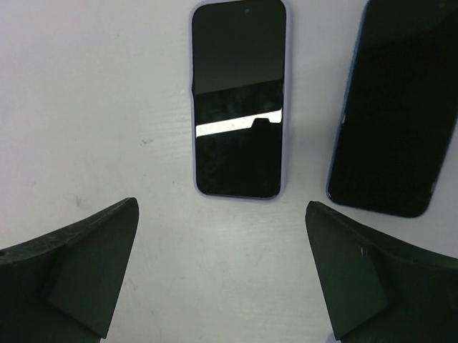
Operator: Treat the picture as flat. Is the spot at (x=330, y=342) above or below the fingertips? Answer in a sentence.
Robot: In the picture, the spot at (x=330, y=342) is below the fingertips.
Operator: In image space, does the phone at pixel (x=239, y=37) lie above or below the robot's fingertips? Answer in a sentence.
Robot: In the camera image, the phone at pixel (x=239, y=37) is above the robot's fingertips.
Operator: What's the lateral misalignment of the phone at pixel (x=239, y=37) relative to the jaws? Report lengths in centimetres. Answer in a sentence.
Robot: It comes to 1.2 cm right.
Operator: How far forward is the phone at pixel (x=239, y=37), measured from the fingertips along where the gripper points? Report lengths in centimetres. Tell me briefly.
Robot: The phone at pixel (x=239, y=37): 12.3 cm.
